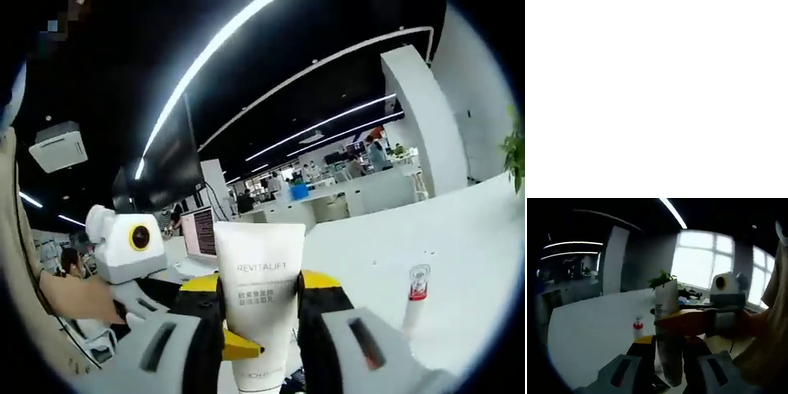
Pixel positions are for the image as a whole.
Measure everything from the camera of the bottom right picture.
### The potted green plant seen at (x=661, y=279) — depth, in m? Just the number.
1.051

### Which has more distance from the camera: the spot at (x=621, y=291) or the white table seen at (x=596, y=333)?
spot at (x=621, y=291)

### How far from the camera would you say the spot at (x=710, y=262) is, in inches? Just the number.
75.9

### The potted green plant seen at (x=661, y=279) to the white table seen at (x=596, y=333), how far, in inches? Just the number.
35.3

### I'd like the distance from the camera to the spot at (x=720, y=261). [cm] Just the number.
179.2

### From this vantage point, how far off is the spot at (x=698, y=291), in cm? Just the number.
219.2

